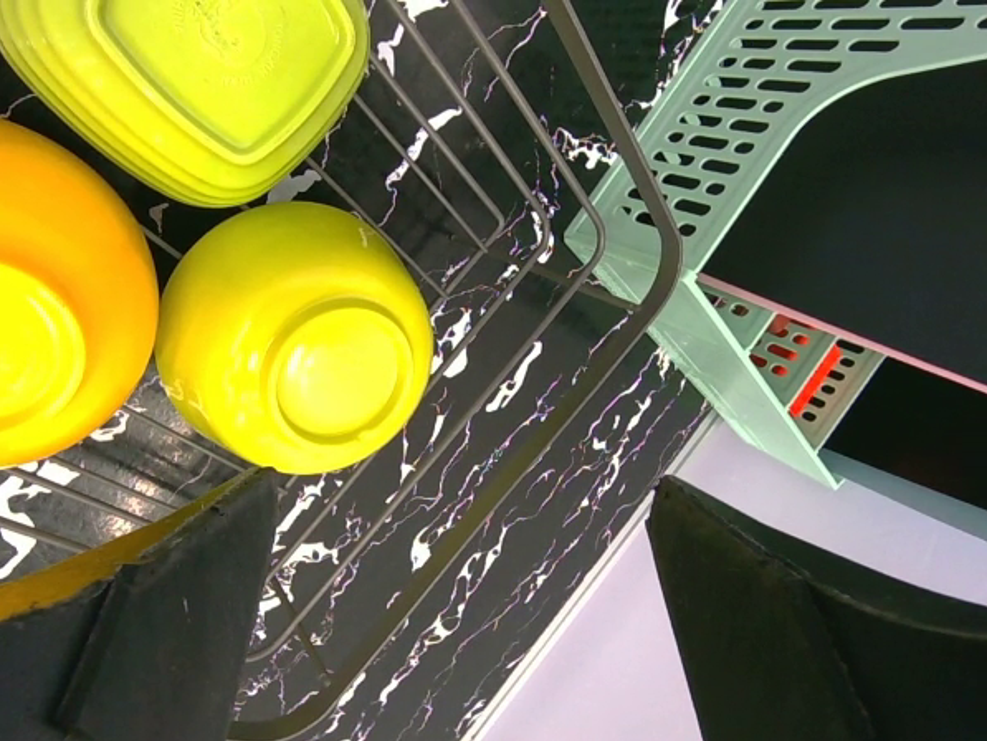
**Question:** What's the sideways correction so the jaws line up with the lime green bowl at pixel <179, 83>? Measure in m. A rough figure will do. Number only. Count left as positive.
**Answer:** +0.08

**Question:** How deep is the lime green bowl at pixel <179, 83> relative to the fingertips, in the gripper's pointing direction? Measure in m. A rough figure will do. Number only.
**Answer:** 0.10

